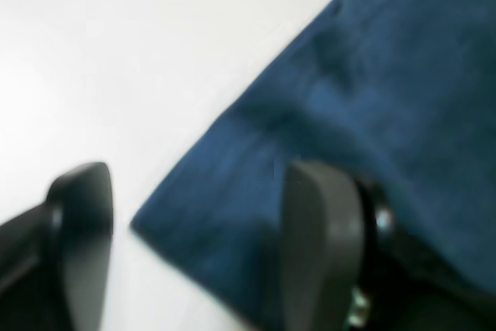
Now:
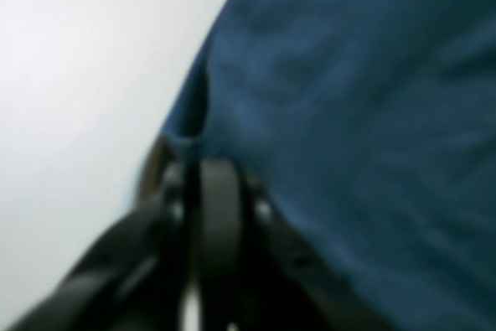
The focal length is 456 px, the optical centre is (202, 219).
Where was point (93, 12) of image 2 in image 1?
out of view
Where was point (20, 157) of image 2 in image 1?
out of view
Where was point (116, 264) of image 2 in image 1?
on the gripper
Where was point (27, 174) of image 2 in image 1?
out of view
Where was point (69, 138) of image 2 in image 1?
out of view
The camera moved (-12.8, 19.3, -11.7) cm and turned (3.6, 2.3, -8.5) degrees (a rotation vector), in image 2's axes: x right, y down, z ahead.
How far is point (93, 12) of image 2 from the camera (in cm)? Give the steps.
Same point in image 1: out of view, so can't triangulate
Depth ≈ 16.0 cm
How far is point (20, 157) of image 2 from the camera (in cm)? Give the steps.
Same point in image 1: out of view, so can't triangulate
Depth ≈ 14.0 cm
